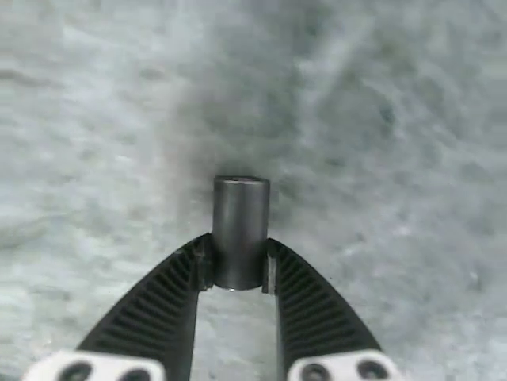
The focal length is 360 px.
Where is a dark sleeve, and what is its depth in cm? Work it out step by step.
Location: (240, 218)
Opposite edges: (237, 290), (242, 176)
Size in the image = sqrt((242 - 237)^2 + (290 - 176)^2) = 114 px
Real size ≈ 3.6 cm
Depth = focal length * real size / size in the image = 360 * 3.6 / 114 = 11.4 cm
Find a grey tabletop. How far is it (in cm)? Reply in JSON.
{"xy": [95, 120], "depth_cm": 12.2}
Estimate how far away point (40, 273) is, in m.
0.15
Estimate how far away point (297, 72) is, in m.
0.11
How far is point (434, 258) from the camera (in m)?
0.14
